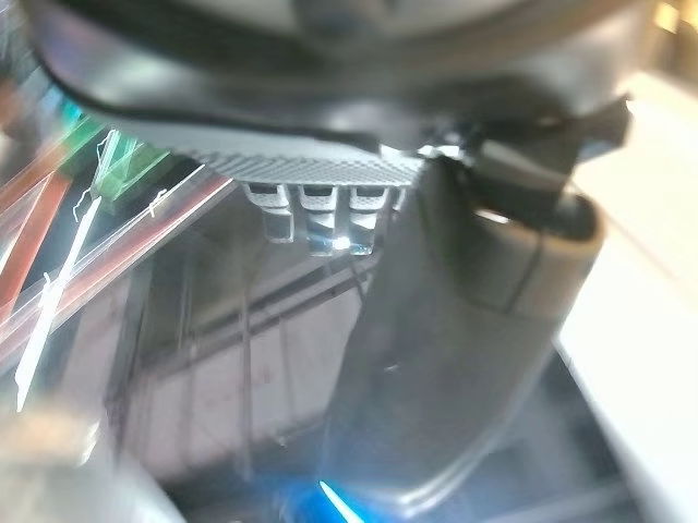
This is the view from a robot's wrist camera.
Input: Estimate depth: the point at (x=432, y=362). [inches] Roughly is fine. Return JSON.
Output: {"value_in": 3}
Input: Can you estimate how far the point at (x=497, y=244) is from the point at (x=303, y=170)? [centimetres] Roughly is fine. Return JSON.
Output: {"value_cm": 4}
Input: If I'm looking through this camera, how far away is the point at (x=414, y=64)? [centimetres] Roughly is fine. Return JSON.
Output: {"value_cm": 5}
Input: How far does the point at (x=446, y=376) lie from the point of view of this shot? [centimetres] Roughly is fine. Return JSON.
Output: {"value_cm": 7}
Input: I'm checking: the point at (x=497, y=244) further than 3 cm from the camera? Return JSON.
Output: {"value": true}
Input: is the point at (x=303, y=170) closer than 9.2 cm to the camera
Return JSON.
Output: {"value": true}
